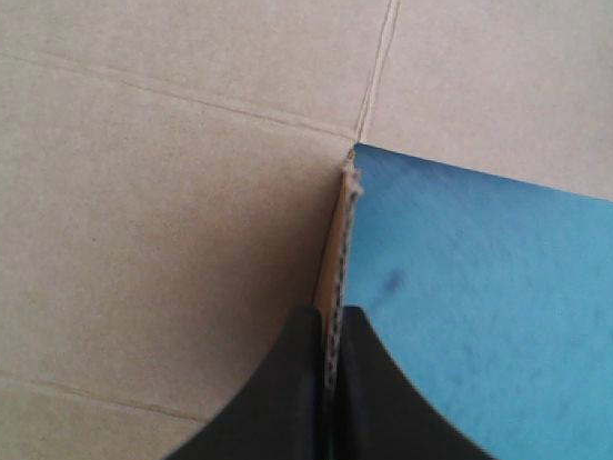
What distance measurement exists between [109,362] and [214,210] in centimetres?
7.0

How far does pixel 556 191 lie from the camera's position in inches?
8.30

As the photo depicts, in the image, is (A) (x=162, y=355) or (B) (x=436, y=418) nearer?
(B) (x=436, y=418)

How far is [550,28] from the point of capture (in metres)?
0.199

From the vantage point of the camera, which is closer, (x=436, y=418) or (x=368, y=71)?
(x=436, y=418)

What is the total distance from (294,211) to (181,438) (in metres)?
0.099

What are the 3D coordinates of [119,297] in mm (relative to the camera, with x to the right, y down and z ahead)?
(-70, 25, 209)

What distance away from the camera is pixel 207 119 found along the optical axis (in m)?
0.200

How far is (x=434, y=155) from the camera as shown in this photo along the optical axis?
206 millimetres

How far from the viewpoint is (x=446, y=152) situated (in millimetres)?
206

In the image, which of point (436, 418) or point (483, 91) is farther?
point (483, 91)

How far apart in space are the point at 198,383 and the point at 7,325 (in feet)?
0.237

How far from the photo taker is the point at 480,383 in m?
0.224

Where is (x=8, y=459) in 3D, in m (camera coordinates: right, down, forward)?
(-0.111, 0.085, 0.214)

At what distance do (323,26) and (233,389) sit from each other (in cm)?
14.2

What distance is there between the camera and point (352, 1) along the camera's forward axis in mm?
195

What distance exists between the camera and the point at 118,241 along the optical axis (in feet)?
0.674

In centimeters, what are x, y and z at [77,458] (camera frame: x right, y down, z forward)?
(-8.7, 8.6, 21.7)

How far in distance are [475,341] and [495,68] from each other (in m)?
0.106

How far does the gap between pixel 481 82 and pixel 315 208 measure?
7.8 centimetres

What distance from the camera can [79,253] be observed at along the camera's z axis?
0.205 metres
